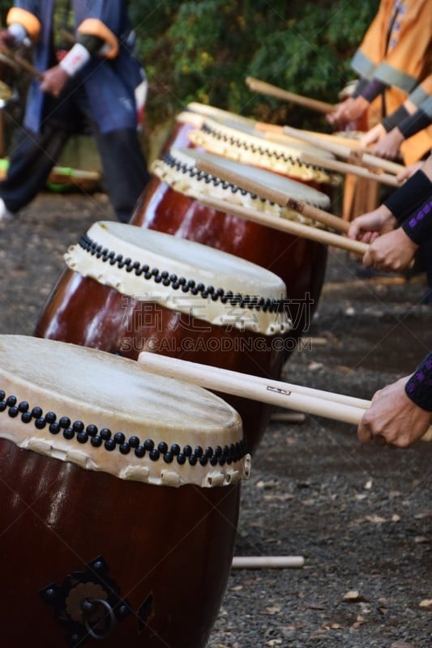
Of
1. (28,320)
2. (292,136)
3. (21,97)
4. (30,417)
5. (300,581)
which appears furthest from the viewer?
(21,97)

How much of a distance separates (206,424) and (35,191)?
803 centimetres

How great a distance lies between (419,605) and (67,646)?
1.65 meters

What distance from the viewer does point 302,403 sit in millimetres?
3363

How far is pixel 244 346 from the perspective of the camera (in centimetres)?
438

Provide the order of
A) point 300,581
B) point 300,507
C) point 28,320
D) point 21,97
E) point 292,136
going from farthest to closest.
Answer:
point 21,97 → point 28,320 → point 292,136 → point 300,507 → point 300,581

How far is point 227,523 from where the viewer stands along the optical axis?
10.8 feet

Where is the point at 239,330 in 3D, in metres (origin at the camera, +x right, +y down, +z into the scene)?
(0.05, 0.01, 4.33)

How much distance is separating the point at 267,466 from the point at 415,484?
0.49 meters

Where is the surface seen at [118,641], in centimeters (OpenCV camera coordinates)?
(-14, 45, 303)

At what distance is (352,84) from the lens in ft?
35.5

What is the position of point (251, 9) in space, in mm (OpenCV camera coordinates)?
(241, -2132, 14500)

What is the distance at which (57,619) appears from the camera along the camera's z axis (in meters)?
2.96

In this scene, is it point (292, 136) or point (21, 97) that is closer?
point (292, 136)

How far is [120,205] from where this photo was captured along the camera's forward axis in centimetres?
912

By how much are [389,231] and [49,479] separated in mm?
2503

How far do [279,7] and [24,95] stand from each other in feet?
14.1

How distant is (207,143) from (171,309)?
98.4 inches

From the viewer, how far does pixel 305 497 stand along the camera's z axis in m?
5.82

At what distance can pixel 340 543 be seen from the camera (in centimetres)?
521

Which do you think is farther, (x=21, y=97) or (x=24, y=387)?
(x=21, y=97)

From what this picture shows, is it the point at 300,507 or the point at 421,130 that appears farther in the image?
the point at 421,130

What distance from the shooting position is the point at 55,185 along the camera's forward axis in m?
16.9
